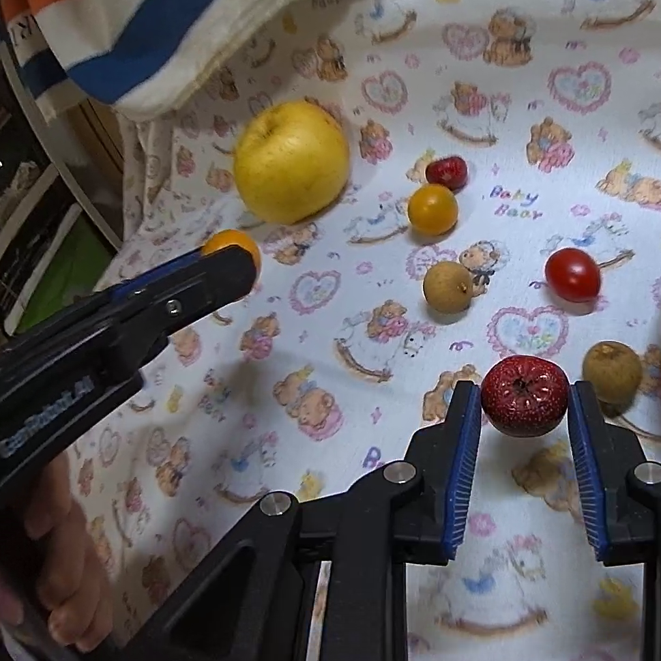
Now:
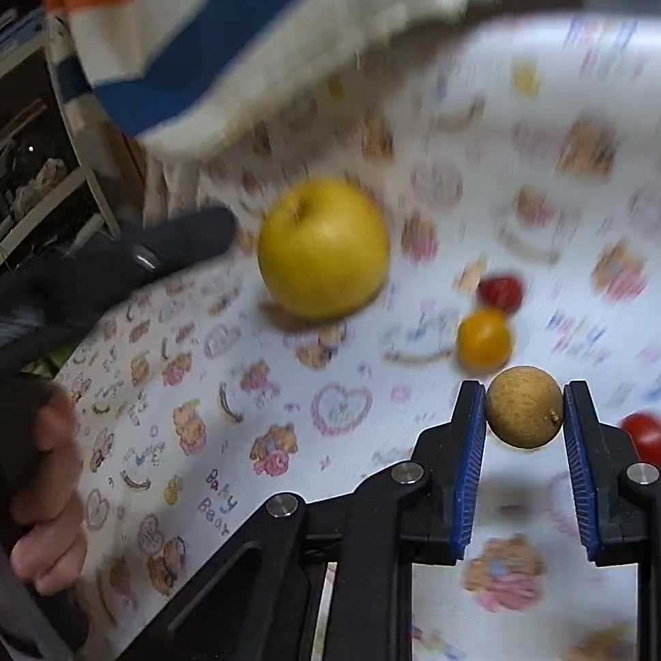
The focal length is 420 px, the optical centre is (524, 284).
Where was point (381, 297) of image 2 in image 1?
[345, 195]
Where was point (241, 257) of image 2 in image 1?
[219, 195]
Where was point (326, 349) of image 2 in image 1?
[300, 247]
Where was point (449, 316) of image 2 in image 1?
[404, 200]
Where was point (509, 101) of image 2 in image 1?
[435, 10]
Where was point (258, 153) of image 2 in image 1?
[225, 97]
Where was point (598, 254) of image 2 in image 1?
[529, 132]
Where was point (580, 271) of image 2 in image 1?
[515, 148]
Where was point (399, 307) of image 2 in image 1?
[361, 200]
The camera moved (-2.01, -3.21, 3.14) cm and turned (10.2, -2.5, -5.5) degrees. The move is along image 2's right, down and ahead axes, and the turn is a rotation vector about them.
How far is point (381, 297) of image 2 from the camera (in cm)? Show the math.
In image 1: (345, 195)
Lens distortion: too large to triangulate
Depth ≈ 25.8 cm
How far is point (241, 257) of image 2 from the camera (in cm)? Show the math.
In image 1: (219, 195)
Lens distortion: too large to triangulate
Depth ≈ 33.5 cm
